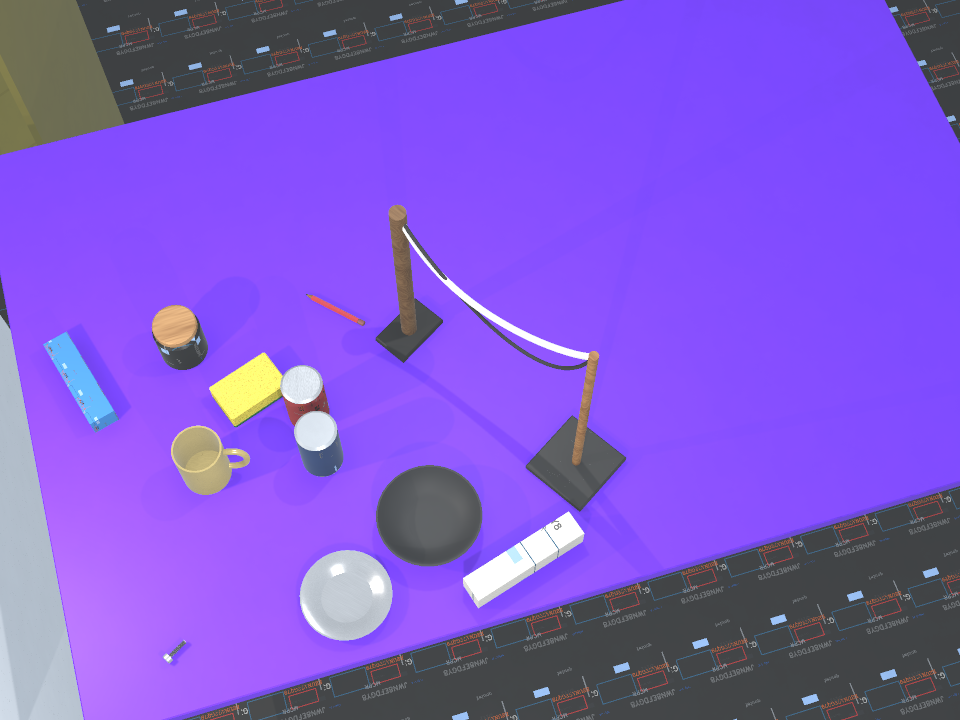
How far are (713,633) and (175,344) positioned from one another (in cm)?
134.3

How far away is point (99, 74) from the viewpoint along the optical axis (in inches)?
126.49

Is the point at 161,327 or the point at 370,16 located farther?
the point at 370,16

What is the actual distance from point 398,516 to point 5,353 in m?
1.146

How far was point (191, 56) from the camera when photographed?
3633 mm

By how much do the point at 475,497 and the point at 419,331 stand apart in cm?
31.4

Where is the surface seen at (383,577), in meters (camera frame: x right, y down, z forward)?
(-0.148, 0.334, 2.225)

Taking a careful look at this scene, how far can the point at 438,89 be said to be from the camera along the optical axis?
8.609 ft

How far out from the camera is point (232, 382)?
7.673 feet

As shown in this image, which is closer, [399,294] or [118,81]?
[399,294]

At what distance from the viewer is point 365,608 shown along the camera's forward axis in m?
2.217

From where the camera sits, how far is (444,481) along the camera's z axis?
2284 mm

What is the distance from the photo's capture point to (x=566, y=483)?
2.291m

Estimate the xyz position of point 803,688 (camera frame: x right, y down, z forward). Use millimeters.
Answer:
(662, 672, 2970)

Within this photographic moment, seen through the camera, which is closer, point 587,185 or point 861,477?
point 861,477

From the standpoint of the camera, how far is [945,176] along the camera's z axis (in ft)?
8.354

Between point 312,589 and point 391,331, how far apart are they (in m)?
0.451
